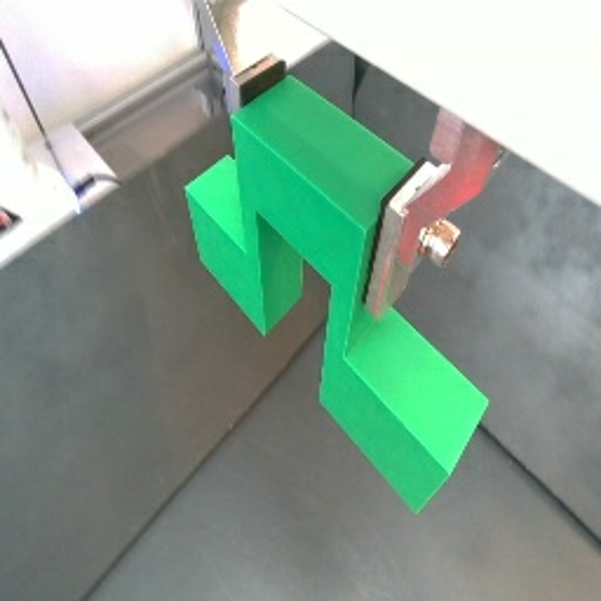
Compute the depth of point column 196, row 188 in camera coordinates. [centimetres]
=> 21.0 cm
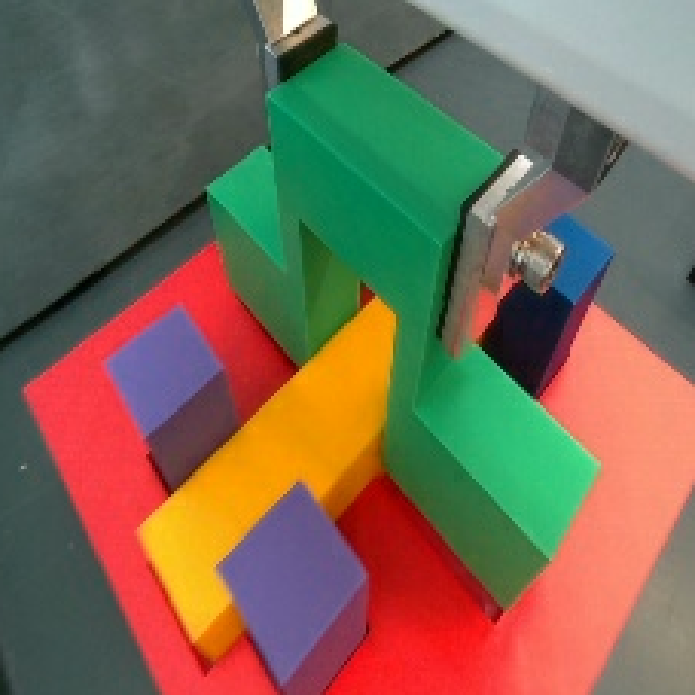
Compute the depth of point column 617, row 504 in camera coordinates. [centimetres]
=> 19.4 cm
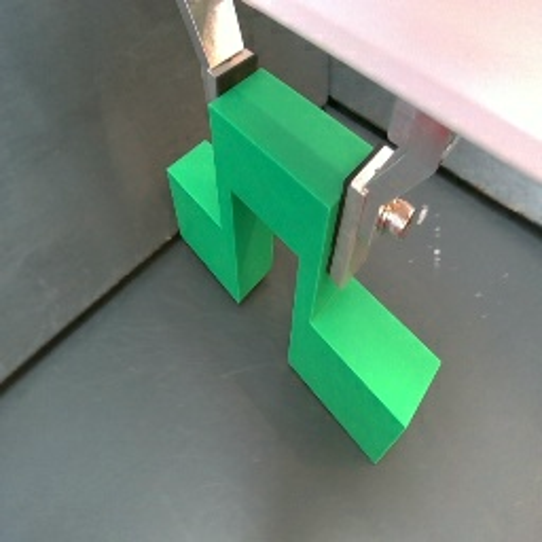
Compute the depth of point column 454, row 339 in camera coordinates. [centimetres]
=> 19.8 cm
